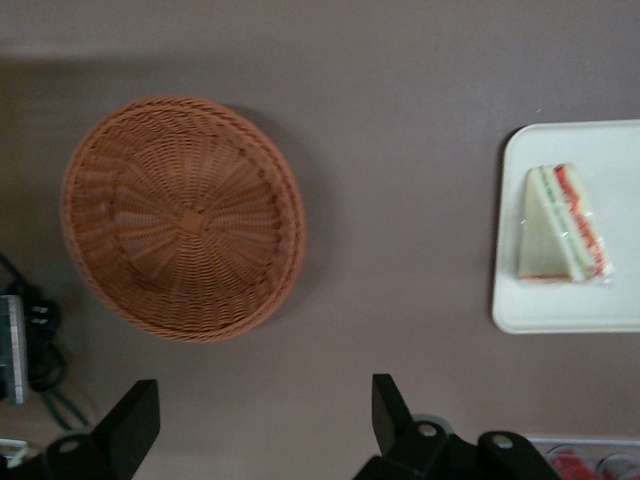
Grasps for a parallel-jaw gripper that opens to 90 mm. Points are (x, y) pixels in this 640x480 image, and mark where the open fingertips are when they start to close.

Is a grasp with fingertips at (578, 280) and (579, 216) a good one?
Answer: No

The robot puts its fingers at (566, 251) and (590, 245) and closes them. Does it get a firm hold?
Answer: No

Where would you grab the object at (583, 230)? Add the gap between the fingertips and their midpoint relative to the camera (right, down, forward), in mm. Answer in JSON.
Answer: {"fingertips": [[547, 247], [605, 231]], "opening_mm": 69, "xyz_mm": [312, -7, 476]}

